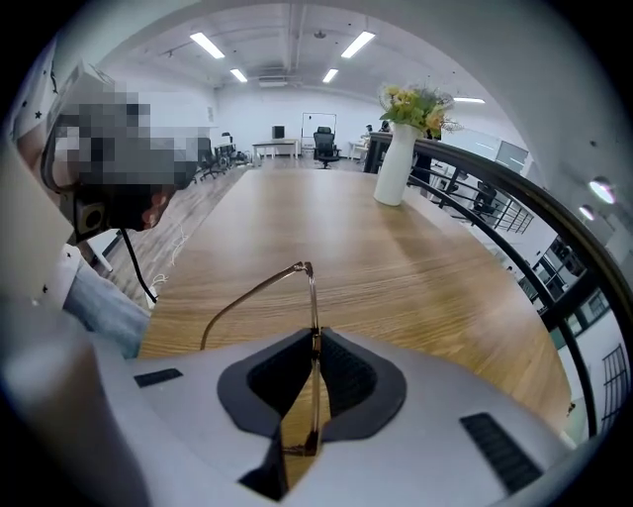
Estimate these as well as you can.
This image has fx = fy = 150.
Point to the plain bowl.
Not in the image
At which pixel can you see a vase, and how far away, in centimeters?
column 396, row 163, 35.9 centimetres
